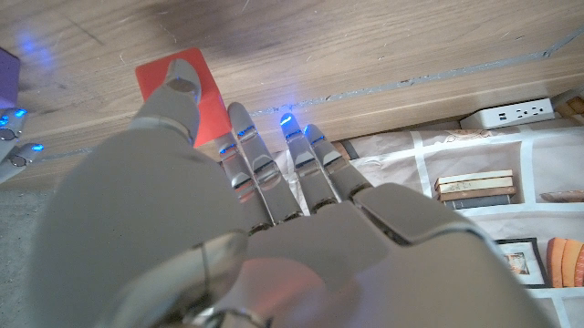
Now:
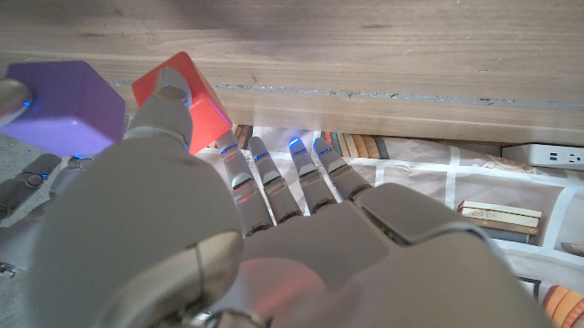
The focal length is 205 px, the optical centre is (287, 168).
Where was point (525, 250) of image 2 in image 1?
[510, 210]
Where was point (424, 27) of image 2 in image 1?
[308, 35]
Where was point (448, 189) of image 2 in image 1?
[420, 171]
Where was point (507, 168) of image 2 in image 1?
[466, 137]
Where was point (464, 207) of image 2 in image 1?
[441, 184]
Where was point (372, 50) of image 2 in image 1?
[282, 64]
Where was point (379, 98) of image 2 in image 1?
[319, 104]
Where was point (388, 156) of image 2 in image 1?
[357, 155]
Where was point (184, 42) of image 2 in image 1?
[127, 97]
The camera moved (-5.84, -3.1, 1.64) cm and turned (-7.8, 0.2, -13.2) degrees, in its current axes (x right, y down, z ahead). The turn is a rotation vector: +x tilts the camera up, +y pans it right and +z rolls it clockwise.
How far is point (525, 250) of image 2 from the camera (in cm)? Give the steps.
Match in image 1: (510, 210)
Lens distortion: small, but non-square pixels can throw off triangulation
Estimated depth ≈ 44.7 cm
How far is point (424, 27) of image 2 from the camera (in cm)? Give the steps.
Match in image 1: (308, 35)
Lens distortion: small, but non-square pixels can throw off triangulation
Estimated depth ≈ 15.6 cm
